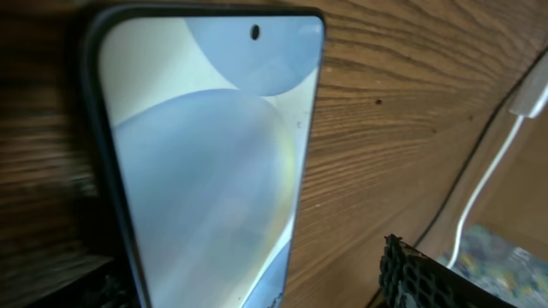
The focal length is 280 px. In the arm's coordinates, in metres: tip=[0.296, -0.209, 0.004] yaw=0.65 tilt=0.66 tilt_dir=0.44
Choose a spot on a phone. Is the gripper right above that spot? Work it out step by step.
Phone: pixel (197, 75)
Where the gripper would land: (246, 223)
Gap right in the image ≈ -0.011 m
Gap up in the image ≈ 0.058 m
Image right, in the arm's axes = (cos(yaw), sin(yaw)) = (cos(0.65), sin(0.65)) = (0.796, 0.605)
Image up, in the arm's axes = (-sin(yaw), cos(yaw)) = (-0.605, 0.796)
Move = gap right * image right + gap up * image up = -0.011 * (0.796, 0.605) + 0.058 * (-0.605, 0.796) = (-0.044, 0.040) m
Goal = tip + move = (0.296, -0.209) + (-0.044, 0.040) = (0.252, -0.169) m
Distance to move = sqrt((-0.044)^2 + 0.040^2) = 0.059 m
Lined up (within 0.02 m)? 0.059 >= 0.02, so no
